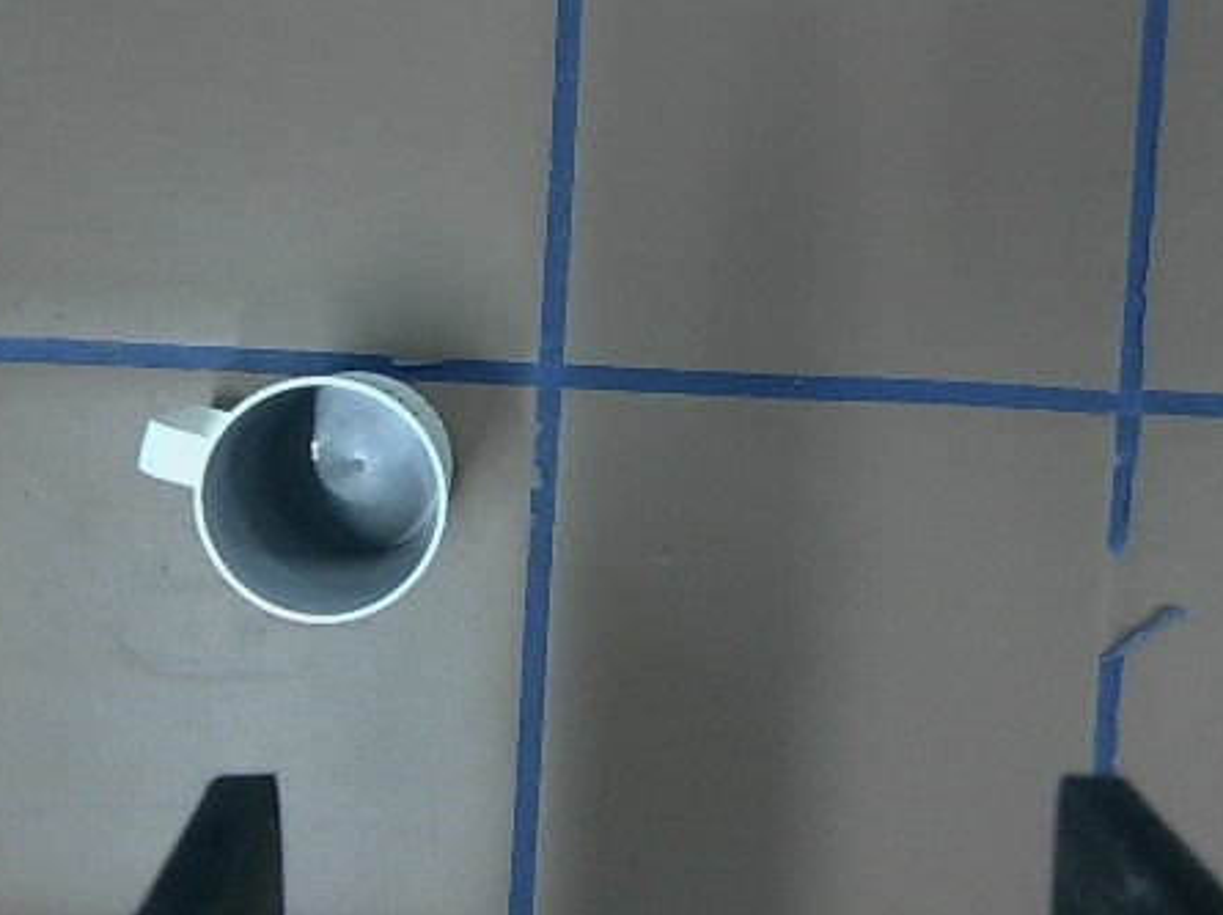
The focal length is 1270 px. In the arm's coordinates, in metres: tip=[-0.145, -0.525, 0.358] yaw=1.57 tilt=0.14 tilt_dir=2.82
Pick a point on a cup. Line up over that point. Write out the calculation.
Cup: at (317, 482)
Where the gripper would land: (560, 507)
Offset right in the image ≈ -0.099 m
Offset up in the image ≈ 0.012 m
Image right, in the arm's axes = (cos(yaw), sin(yaw)) = (cos(1.57), sin(1.57)) = (0.001, 1.000)
Image up, in the arm's axes = (-sin(yaw), cos(yaw)) = (-1.000, 0.001)
Move = offset right × image right + offset up × image up = -0.099 × (0.001, 1.000) + 0.012 × (-1.000, 0.001) = (-0.012, -0.099) m
Goal = tip + move = (-0.145, -0.525) + (-0.012, -0.099) = (-0.157, -0.624) m
Distance to move = √((-0.012)² + (-0.099)²) = 0.100 m
Lined up before moving (within 0.02 m)? 0.100 ≥ 0.02, so no
